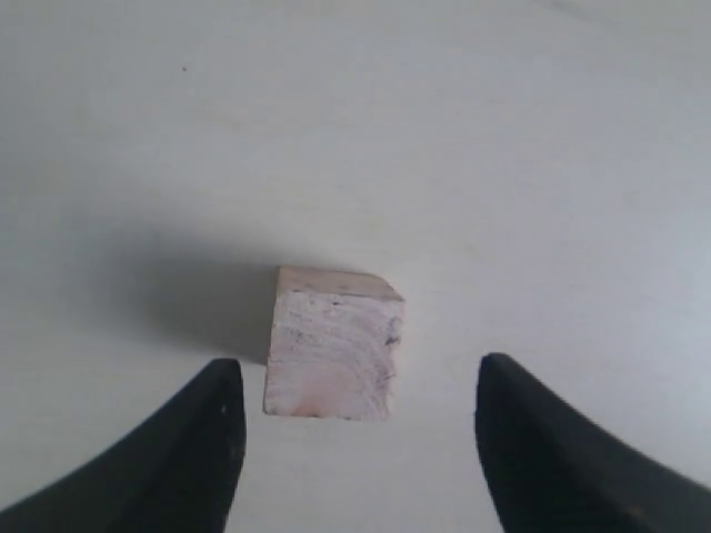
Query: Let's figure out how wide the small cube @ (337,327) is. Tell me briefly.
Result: Looks like 3.6 cm.
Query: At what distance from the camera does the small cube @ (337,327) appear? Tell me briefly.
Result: It's 16.0 cm away.
